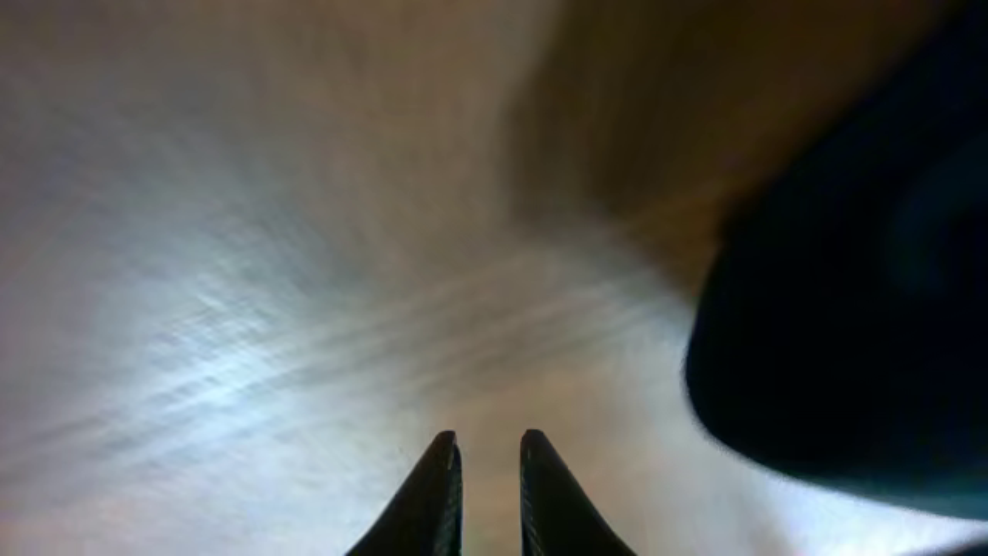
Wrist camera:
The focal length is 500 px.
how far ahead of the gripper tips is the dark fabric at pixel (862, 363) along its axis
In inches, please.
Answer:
0.7 inches
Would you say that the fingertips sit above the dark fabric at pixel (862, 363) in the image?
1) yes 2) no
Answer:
2
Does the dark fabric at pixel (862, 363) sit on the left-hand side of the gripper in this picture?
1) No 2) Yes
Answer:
1
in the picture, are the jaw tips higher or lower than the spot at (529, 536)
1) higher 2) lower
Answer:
1
